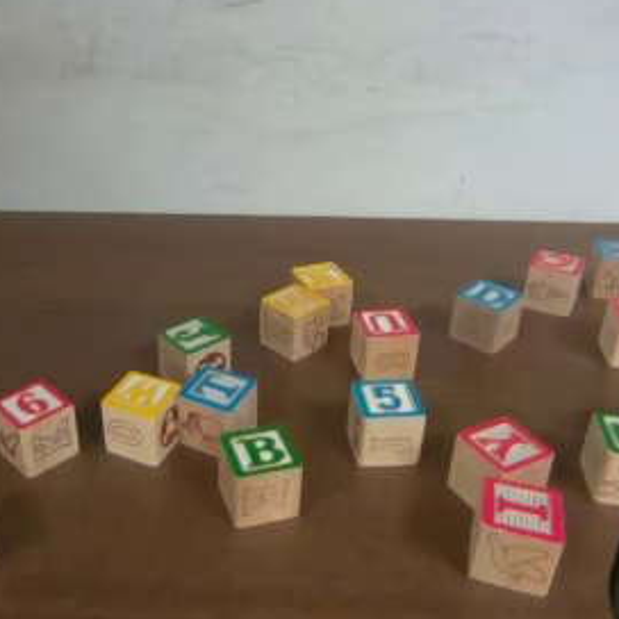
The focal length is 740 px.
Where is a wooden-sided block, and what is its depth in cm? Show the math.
Location: (517, 531)
Opposite edges: (506, 588), (529, 486)
Size in the image = √((529 - 506)² + (588 - 486)²) = 105 px
Physical size ≈ 4.1 cm
Depth = focal length · physical size / size in the image = 740 · 4.1 / 105 = 28.9 cm
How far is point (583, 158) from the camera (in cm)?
57.5
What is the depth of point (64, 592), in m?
0.297
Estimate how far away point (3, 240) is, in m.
0.591
